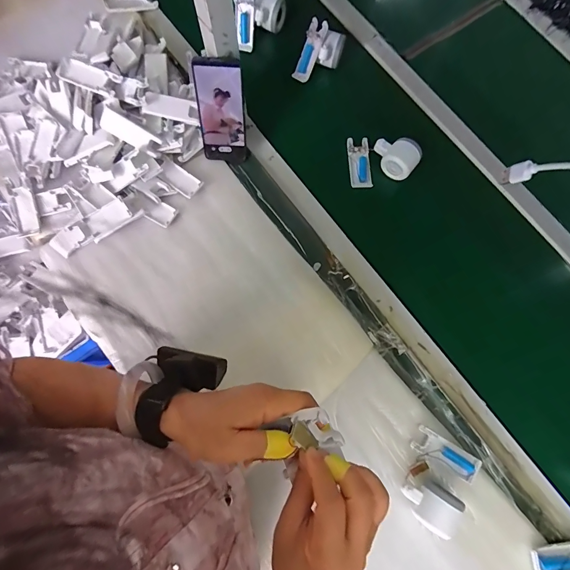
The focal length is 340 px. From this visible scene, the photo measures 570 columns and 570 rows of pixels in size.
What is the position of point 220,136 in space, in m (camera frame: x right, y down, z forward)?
(-0.113, -0.261, 0.591)

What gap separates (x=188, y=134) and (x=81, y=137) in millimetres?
182

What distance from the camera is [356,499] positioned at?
0.251 metres

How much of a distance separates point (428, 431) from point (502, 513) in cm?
15.2

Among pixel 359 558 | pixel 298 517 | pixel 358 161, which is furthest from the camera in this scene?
pixel 358 161

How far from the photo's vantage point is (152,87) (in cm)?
57.4

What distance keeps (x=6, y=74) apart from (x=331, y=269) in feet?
2.290

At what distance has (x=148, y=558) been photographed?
0.219 m

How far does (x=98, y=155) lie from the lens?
1.855ft

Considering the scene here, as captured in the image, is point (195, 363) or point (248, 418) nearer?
point (248, 418)

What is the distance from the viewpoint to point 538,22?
2.397 feet

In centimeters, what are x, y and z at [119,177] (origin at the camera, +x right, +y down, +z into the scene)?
(-28.0, -18.3, 57.2)

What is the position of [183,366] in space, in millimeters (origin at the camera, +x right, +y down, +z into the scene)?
(-101, 81, 335)

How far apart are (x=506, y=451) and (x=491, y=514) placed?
0.095 meters

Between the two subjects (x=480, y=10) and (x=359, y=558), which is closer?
(x=359, y=558)

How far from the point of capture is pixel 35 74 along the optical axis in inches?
23.96

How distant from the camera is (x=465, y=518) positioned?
1.645 ft

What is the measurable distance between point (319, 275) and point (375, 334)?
0.140 m

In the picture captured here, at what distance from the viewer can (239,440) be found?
0.860 ft

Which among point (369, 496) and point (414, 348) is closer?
point (369, 496)

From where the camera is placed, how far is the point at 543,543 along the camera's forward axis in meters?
0.502

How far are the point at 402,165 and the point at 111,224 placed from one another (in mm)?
520

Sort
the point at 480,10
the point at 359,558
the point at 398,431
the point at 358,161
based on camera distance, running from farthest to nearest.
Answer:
the point at 480,10, the point at 358,161, the point at 398,431, the point at 359,558
